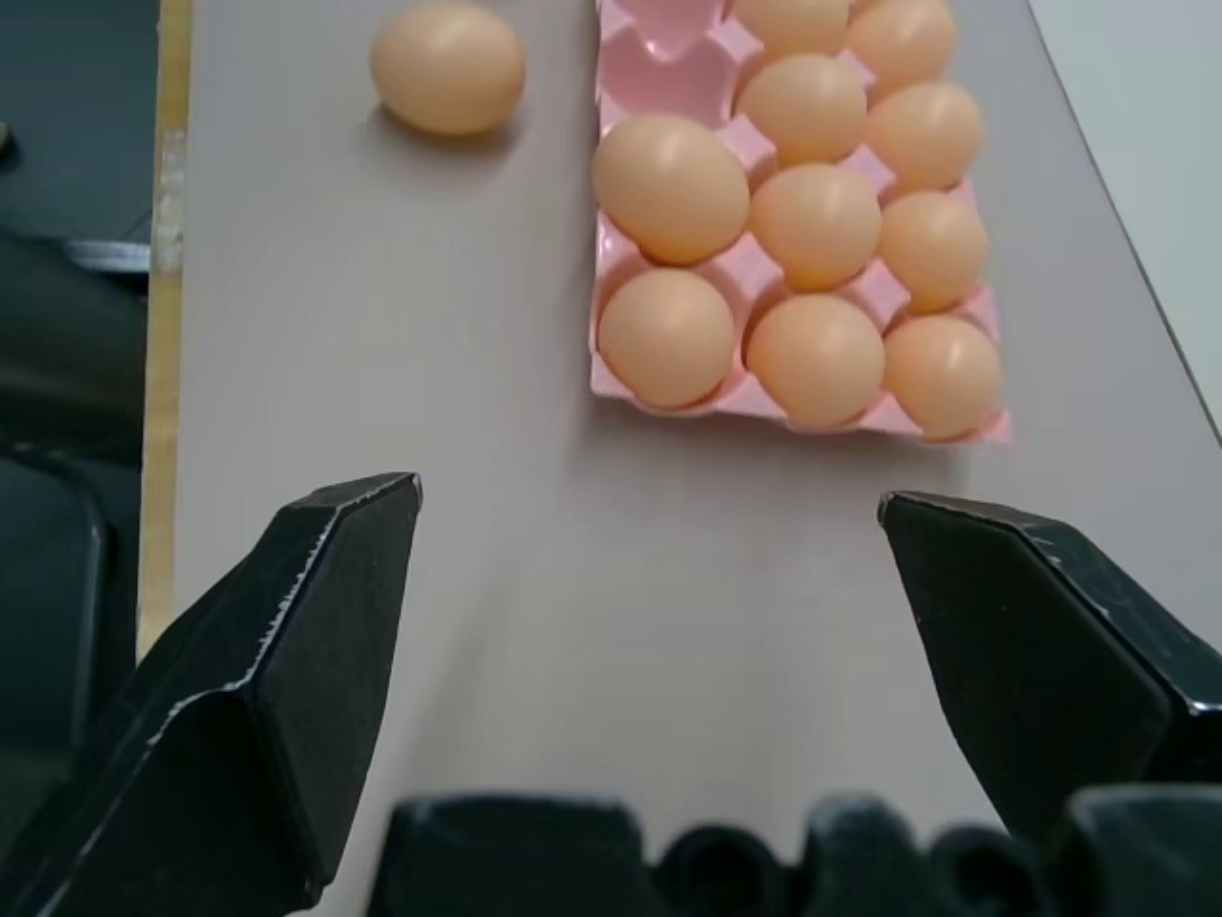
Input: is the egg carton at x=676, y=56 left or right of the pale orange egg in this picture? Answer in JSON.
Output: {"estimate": "left"}
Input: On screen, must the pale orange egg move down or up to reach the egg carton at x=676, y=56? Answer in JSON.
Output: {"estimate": "up"}
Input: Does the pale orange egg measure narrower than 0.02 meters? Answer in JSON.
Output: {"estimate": false}
